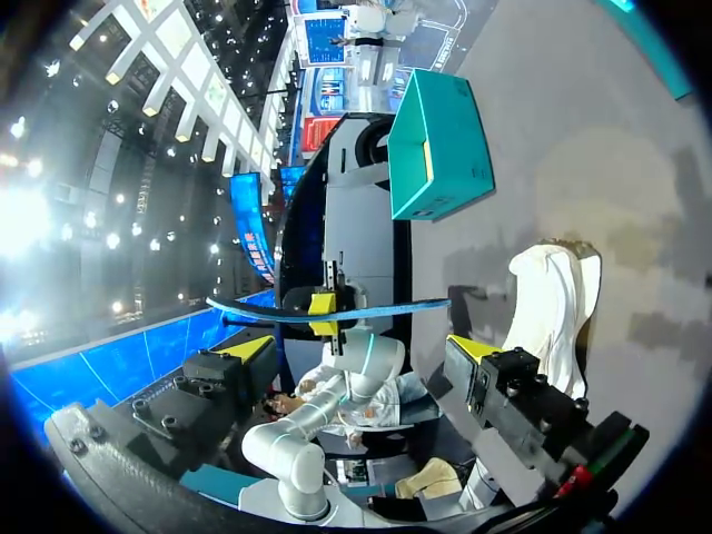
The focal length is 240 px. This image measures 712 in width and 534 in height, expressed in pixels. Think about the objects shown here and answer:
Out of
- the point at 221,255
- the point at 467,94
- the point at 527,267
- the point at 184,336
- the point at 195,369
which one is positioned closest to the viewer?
the point at 195,369

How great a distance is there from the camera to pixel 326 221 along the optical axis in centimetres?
266.6

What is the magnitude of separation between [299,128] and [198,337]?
22.342 ft

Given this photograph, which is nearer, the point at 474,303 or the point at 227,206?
the point at 474,303

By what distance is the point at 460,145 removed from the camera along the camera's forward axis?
39.8 cm

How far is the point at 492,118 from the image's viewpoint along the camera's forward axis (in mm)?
367

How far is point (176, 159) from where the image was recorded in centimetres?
414.5

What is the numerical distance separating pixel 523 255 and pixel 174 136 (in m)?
6.759

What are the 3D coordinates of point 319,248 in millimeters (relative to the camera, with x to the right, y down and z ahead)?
(-476, -95, 2712)

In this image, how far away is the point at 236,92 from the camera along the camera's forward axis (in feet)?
17.814

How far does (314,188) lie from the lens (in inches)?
105.24

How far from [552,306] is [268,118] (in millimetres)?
8363

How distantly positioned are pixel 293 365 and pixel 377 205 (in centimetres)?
220.2

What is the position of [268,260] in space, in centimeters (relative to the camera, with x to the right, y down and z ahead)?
(-261.5, 11.5, 634.9)

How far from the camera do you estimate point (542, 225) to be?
281mm

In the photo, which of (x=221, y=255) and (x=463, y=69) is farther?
(x=221, y=255)

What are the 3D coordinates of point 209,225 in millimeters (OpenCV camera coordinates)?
(-4206, -877, 5572)

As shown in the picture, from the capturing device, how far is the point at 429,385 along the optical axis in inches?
29.21

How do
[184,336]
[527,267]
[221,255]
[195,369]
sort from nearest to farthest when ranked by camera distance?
[195,369], [527,267], [184,336], [221,255]

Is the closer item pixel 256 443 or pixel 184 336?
pixel 256 443

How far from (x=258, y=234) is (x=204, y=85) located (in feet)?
15.590

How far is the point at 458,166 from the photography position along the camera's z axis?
0.396 m

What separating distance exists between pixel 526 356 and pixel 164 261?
6.181m
